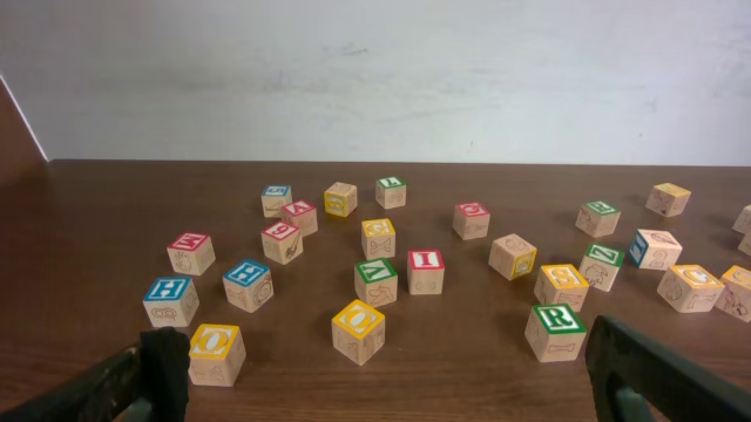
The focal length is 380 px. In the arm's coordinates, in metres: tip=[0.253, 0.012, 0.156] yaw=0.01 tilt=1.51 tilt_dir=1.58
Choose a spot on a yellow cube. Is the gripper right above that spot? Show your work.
Yellow cube: at (378, 230)
Going straight down, the gripper lands: below the picture
Error right in the picture ≈ 0.002 m
Error up in the picture ≈ 0.269 m
Picture right, in the arm's axes = (cos(yaw), sin(yaw)) = (cos(0.01), sin(0.01)) = (1.000, 0.010)
Picture up, in the arm's axes = (-sin(yaw), cos(yaw)) = (-0.010, 1.000)
Move = error right * picture right + error up * picture up = 0.002 * (1.000, 0.010) + 0.269 * (-0.010, 1.000) = (-0.001, 0.269) m
Goal = tip + move = (0.253, 0.012) + (-0.001, 0.269) = (0.252, 0.281) m
Length of the move = sqrt((-0.001)^2 + 0.269^2) = 0.269 m
Lined up (within 0.02 m)? 0.269 >= 0.02, so no
